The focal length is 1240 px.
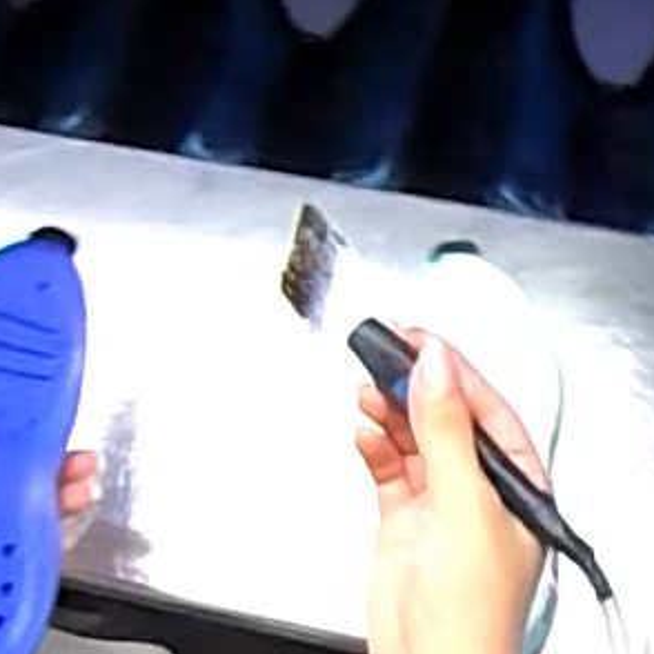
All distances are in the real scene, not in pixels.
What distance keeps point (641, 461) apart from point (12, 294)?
31.0 cm

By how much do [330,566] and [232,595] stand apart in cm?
4.9

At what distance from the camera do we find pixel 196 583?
1.996 feet

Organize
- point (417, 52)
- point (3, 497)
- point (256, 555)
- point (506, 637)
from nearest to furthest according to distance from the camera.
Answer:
point (506, 637) < point (3, 497) < point (256, 555) < point (417, 52)

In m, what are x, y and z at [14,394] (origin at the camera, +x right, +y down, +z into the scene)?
(-0.138, 0.030, 0.553)

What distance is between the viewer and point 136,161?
2.298 ft

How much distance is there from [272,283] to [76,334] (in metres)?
0.131

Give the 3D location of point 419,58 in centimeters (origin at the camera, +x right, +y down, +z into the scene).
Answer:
(6.1, -17.7, 80.8)

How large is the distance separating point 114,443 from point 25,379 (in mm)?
86

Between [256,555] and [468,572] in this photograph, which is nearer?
[468,572]

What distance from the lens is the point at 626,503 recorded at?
599 millimetres

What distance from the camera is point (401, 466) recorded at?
1.529 feet

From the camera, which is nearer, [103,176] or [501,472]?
[501,472]

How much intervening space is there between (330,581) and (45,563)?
142 millimetres

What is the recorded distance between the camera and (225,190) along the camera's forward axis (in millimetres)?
687

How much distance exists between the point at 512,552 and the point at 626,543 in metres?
0.199

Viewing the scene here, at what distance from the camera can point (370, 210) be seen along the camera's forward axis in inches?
26.55

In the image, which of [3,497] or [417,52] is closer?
[3,497]

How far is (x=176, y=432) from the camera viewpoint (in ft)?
2.094

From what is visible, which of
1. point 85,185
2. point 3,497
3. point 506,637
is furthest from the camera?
point 85,185

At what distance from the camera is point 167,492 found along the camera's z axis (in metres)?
0.626

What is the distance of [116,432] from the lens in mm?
633

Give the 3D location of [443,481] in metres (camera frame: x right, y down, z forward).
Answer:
(0.039, 0.052, 0.416)
